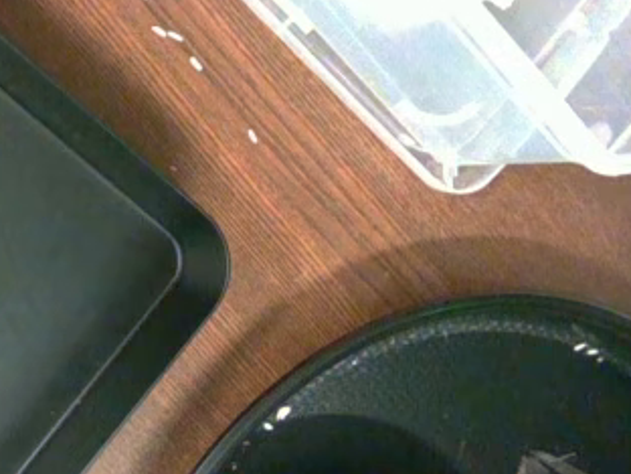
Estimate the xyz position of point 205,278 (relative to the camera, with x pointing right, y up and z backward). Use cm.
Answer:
(-4.5, -1.7, -26.5)

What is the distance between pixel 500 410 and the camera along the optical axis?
0.34 metres

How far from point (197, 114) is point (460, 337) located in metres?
0.16

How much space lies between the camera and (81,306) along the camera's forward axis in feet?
0.85

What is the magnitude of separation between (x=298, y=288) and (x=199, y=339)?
51mm

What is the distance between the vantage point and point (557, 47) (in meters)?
0.35

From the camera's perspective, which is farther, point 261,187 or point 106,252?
point 261,187

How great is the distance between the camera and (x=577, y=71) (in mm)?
341

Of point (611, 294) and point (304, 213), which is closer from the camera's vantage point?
point (304, 213)

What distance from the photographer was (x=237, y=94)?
0.942 ft

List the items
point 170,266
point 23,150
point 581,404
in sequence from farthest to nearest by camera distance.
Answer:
point 581,404, point 170,266, point 23,150

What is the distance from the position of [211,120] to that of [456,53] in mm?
101

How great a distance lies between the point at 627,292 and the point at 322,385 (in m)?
0.18

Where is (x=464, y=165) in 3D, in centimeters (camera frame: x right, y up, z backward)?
(6.7, 3.3, -32.5)

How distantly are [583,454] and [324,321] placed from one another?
160 mm

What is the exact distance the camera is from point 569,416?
35.4cm

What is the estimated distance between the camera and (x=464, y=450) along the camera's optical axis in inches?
13.02

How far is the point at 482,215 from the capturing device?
1.110ft

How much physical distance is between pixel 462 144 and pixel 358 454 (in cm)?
15.0

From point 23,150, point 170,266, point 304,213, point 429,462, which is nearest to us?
point 23,150

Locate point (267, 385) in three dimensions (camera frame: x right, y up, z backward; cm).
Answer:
(-2.2, -6.7, -29.3)

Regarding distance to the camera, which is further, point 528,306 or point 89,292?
point 528,306

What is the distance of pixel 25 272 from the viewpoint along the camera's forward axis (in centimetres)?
24.9
